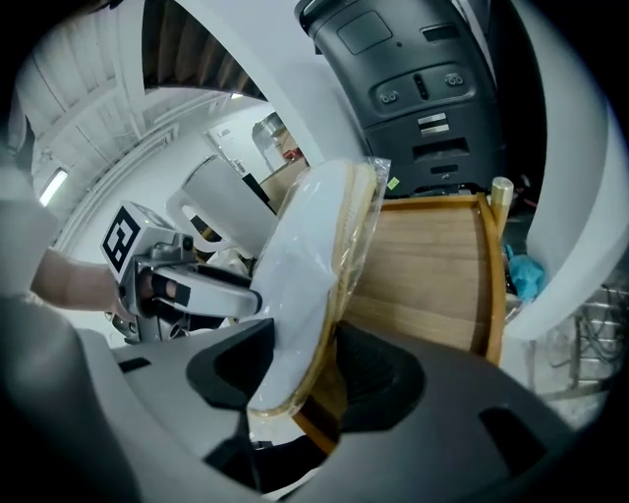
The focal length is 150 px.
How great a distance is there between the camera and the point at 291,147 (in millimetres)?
1053

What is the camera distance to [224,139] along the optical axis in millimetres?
2434

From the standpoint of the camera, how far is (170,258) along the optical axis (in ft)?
0.429

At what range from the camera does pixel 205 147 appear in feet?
7.381

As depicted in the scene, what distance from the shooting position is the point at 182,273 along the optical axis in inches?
4.43

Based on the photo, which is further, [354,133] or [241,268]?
[354,133]

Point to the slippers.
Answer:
[315, 254]

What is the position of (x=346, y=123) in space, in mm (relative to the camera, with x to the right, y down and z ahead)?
(206, -681, 636)

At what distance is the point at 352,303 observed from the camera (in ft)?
0.506

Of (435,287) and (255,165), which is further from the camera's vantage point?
(255,165)

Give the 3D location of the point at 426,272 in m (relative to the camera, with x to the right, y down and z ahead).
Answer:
(0.118, 0.022, 0.125)

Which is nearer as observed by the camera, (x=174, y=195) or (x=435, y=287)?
(x=435, y=287)

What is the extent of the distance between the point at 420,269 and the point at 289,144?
4.278 feet

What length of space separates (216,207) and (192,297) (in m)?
0.247

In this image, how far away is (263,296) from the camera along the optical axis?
0.136 m

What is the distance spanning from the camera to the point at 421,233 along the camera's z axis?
15.4 cm

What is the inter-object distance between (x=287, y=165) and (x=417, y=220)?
118.2 cm

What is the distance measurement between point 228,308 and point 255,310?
2.4 cm
